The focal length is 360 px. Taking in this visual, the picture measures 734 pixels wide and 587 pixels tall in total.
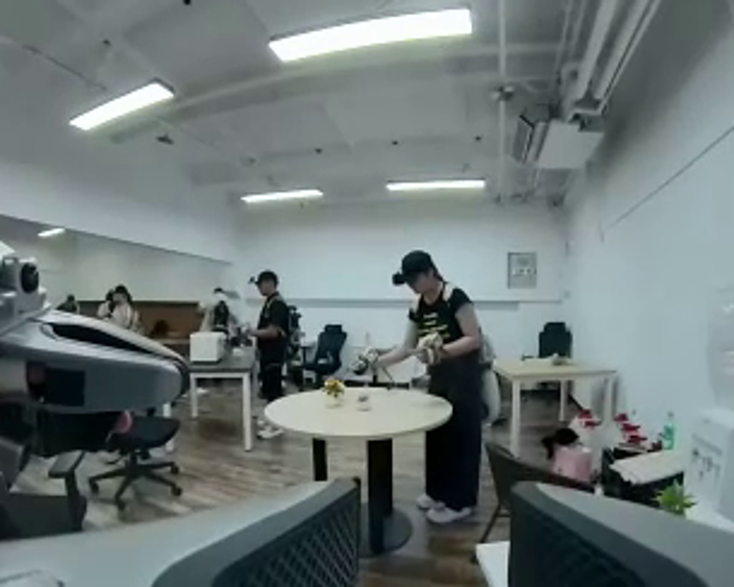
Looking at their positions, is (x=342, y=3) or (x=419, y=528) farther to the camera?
(x=342, y=3)

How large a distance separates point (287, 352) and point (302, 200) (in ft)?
10.27

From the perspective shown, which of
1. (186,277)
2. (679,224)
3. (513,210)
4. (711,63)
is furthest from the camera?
(186,277)

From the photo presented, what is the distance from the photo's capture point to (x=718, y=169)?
4.031 ft

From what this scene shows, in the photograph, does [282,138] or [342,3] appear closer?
[342,3]

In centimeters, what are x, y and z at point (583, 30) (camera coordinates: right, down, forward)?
(139.2, -185.1, 189.6)

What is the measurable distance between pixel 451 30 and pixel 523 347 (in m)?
4.40

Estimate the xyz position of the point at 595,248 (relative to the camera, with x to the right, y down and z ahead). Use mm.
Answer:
(2418, -504, 3379)

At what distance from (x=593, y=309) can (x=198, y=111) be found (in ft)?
15.81

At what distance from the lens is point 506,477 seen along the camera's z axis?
1.34 meters

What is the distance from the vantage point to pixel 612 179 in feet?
9.25

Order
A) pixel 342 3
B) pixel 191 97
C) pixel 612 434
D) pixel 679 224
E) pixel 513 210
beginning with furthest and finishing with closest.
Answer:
pixel 513 210
pixel 191 97
pixel 342 3
pixel 612 434
pixel 679 224

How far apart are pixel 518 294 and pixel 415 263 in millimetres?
3601

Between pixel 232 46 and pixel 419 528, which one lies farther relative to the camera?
pixel 232 46

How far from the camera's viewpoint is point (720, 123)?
1.16 meters

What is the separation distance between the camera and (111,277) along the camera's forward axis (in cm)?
531.8

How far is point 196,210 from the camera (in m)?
5.61

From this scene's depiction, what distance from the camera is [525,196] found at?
4.92 metres

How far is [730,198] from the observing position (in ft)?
3.79

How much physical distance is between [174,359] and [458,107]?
3.90 m

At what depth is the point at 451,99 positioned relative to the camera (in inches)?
130.66

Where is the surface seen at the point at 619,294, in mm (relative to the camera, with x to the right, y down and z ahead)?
(2202, -5, 2703)

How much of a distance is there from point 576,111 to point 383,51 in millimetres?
1644
